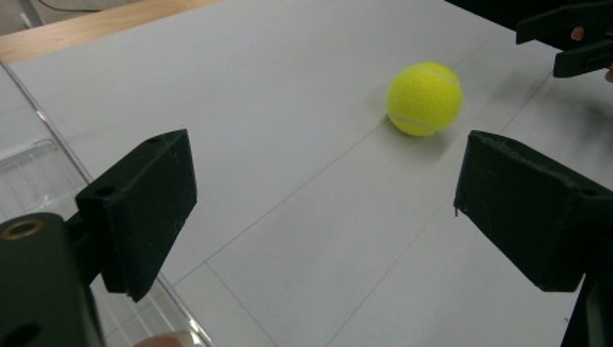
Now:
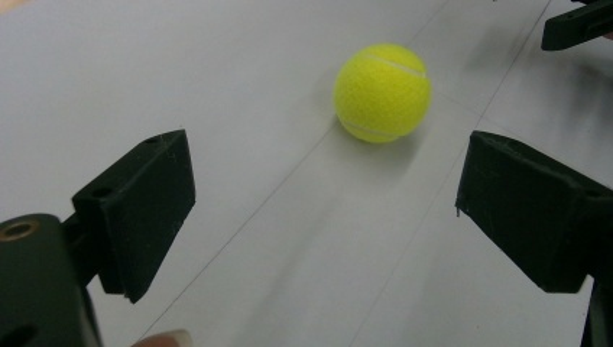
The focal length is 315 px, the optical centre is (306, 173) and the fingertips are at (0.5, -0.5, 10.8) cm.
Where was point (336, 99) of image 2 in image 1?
[388, 98]
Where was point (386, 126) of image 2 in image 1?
[427, 118]
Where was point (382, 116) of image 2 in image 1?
[425, 110]
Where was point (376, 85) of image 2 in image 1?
[422, 86]
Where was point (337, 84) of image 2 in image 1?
[391, 87]
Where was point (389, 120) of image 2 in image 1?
[430, 113]
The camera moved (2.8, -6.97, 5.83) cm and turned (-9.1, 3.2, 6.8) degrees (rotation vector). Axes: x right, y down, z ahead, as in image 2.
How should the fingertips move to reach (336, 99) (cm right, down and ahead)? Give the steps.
Match in image 1: (388, 98)
Lens distortion: small
Corrected for the turn = (388, 98) rotated by (9.1, -3.2, -6.8) degrees = (361, 35)
Parallax in y = 35 - 99 = -64 px
Pixels from centre = 35 - 173 = -138 px
Depth = (focal length * move down - pixels from centre * move ahead) / parallax = (315 * (-6.97) - (-138) * 5.83) / (-64) = (-2195.55 - (-804.54)) / (-64) = -1391.01 / (-64) = 21.7 cm
Right of the camera = (x - centre x) * depth / focal length = (336 - 306) * 21.7 / 315 = 2.1 cm
Down from the camera = (y - centre y) * depth / focal length = (99 - 173) * 21.7 / 315 = -5.1 cm
From the fingertips = (right, down, depth) - fingertips = (2.1, -5.1, 21.7) - (0.5, -0.5, 10.8) = (1.6, -4.6, 10.9) cm
Between the fingers? no
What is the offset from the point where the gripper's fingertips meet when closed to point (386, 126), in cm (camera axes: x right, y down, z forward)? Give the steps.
Match in image 1: (427, 118)
Lens distortion: small
Corrected for the turn = (427, 118) rotated by (9.1, -3.2, -6.8) degrees = (402, 53)
Parallax in y = 53 - 126 = -73 px
Pixels from centre = 53 - 173 = -120 px
Depth = (focal length * move down - pixels from centre * move ahead) / parallax = (315 * (-6.97) - (-120) * 5.83) / (-73) = (-2195.55 - (-699.6)) / (-73) = -1495.95 / (-73) = 20.5 cm
Right of the camera = (x - centre x) * depth / focal length = (386 - 306) * 20.5 / 315 = 5.2 cm
Down from the camera = (y - centre y) * depth / focal length = (126 - 173) * 20.5 / 315 = -3.1 cm
From the fingertips = (right, down, depth) - fingertips = (5.2, -3.1, 20.5) - (0.5, -0.5, 10.8) = (4.7, -2.6, 9.7) cm
Between the fingers? no
